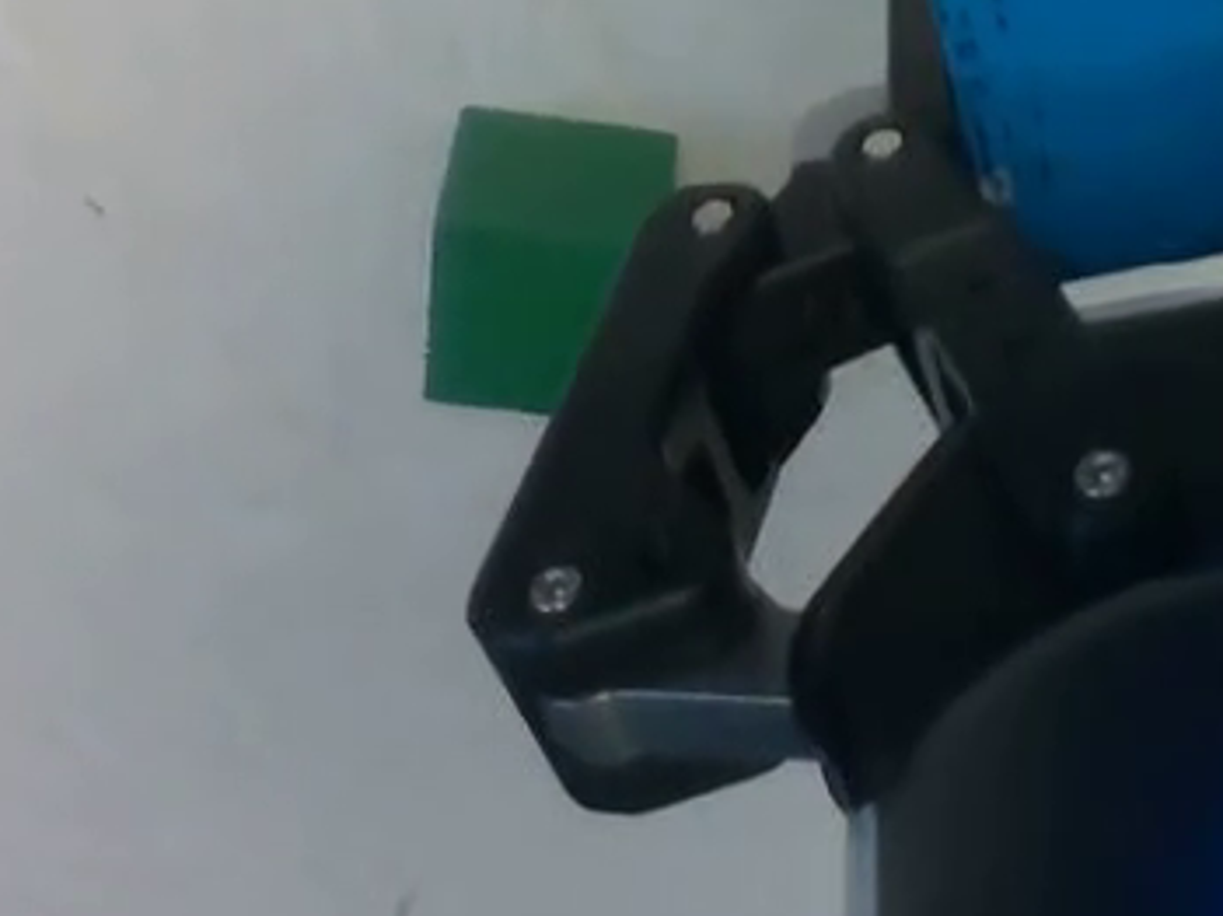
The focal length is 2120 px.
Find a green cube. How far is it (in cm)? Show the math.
Pixel: (550, 197)
Edge pixels: (525, 409), (566, 118)
Size in the image = sqrt((566 - 525)**2 + (409 - 118)**2) = 294 px
Actual size ~ 6.7 cm
Distance = focal length * actual size / size in the image = 2120 * 6.7 / 294 = 48.3 cm
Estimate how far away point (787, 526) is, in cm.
56.1
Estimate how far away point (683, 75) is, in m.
0.486
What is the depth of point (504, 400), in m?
0.471
